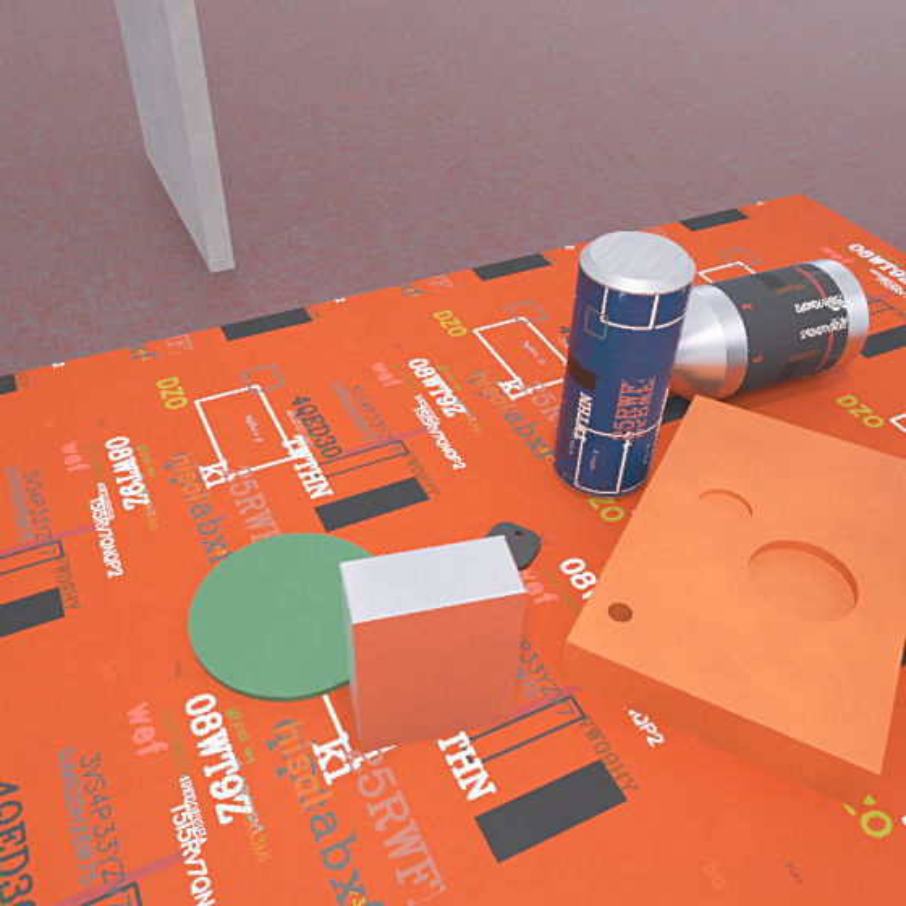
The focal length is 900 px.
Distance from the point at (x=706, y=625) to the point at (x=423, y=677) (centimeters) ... 12.9 cm
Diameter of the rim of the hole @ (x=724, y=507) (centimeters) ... 2.6 cm
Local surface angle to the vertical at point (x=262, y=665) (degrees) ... 90°
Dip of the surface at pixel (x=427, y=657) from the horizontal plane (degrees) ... 90°
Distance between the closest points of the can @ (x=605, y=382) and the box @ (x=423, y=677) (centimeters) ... 12.0 cm
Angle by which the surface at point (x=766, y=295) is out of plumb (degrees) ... 75°
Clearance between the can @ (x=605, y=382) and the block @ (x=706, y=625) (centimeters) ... 0.6 cm
